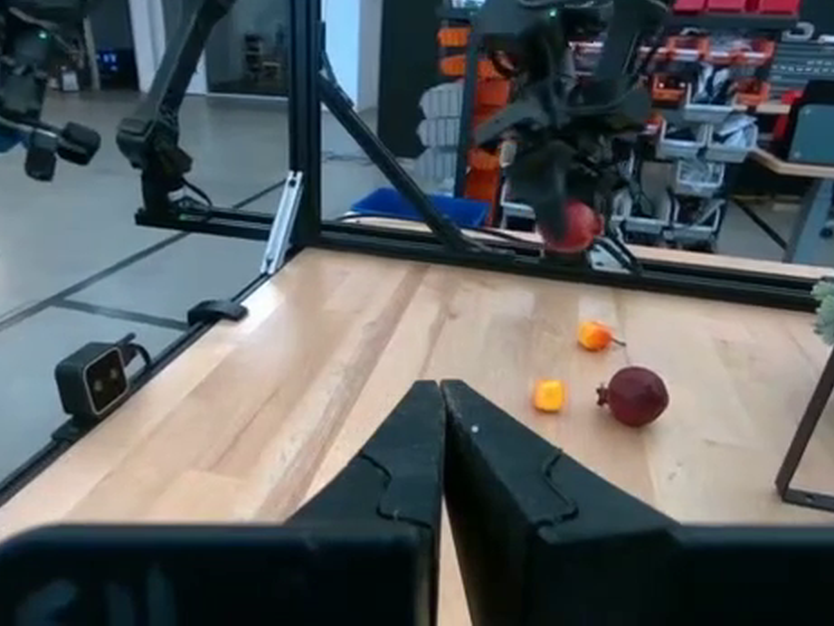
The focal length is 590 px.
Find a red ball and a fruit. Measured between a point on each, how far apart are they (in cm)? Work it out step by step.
Red ball: at (583, 221), depth ≈ 51.0 cm
Fruit: at (635, 393), depth ≈ 47.5 cm
Difference across the image ≈ 14.8 cm
Depth difference = 51.0 - 47.5 = 3.5 cm
Total distance = √(difference across the image² + depth difference²) = √(14.8² + 3.5²) = 15.2 cm
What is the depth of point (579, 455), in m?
0.452
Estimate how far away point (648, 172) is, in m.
2.306
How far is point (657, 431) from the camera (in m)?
0.482
